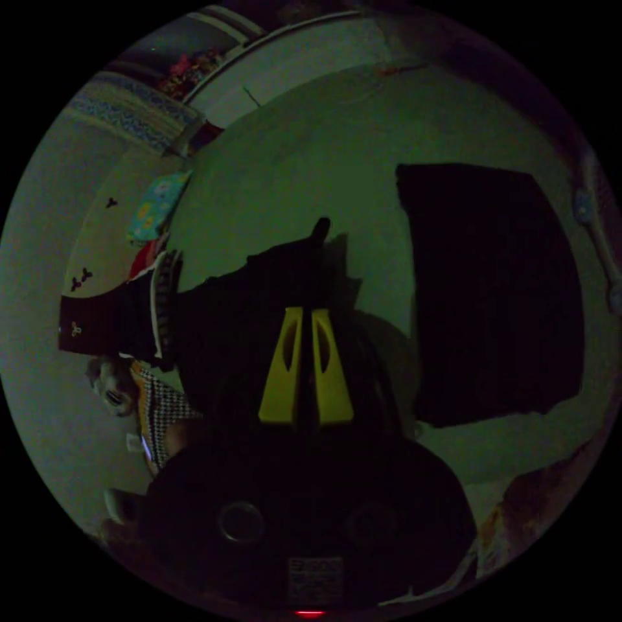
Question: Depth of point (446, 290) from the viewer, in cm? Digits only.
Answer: 21.2

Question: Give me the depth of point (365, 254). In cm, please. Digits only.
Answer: 28.3

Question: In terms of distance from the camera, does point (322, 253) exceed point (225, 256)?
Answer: No.

